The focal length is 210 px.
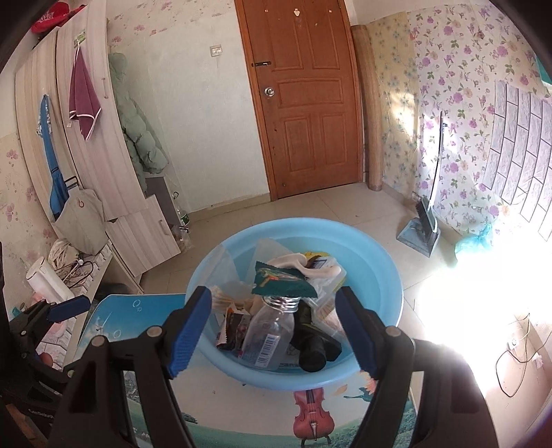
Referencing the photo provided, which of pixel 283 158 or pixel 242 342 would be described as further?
pixel 283 158

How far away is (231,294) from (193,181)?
1484mm

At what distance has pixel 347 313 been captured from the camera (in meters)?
0.094

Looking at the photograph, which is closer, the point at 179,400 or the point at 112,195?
the point at 179,400

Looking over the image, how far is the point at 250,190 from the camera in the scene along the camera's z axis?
1.669 meters

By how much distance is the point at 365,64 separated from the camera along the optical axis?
3.656 ft

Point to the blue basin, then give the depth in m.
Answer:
(380, 272), 0.234 m

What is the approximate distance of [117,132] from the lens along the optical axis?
23.80 inches

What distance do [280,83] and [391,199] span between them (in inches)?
48.99

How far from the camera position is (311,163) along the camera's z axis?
1.643 meters

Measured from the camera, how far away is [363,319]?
0.267ft

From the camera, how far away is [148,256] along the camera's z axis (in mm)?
1063

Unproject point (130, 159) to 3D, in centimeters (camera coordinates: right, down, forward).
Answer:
(-58.4, -30.1, 68.4)

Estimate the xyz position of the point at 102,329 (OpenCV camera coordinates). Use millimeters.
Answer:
(-348, 198, 293)

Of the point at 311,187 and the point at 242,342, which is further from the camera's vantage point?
the point at 311,187

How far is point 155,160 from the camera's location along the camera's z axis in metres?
1.049

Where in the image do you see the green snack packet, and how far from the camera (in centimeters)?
(283,281), 16.8 centimeters

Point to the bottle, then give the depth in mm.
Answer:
(272, 331), 162 mm

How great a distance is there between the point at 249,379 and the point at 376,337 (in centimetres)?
12.4

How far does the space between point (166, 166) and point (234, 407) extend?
152.4 cm
